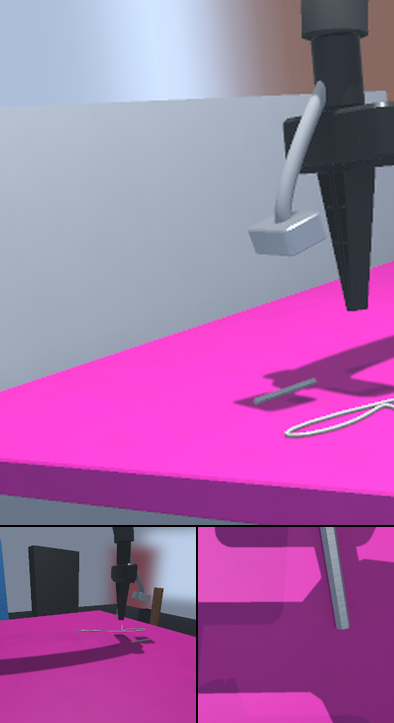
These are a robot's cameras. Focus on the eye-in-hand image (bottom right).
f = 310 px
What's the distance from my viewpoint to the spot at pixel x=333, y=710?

0.150 m.

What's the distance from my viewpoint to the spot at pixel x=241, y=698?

0.139 m.

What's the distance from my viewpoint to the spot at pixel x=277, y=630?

0.134 m.

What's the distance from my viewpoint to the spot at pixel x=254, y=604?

0.129 m.

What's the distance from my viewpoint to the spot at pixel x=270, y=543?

0.123 m.

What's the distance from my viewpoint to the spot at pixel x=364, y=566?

0.133 m.

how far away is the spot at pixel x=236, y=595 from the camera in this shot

0.126 m.

